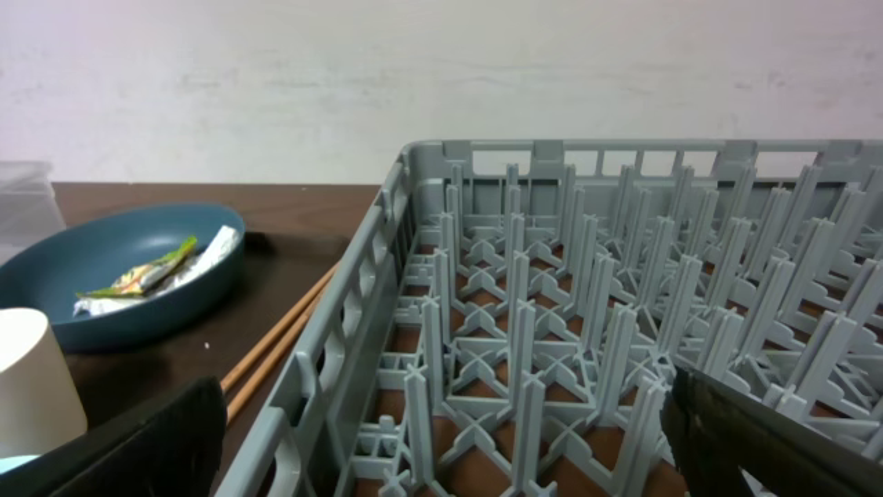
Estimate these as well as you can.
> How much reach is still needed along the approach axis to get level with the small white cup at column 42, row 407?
12 centimetres
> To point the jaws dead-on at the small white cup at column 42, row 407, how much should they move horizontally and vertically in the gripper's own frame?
left by 22 centimetres, then down by 12 centimetres
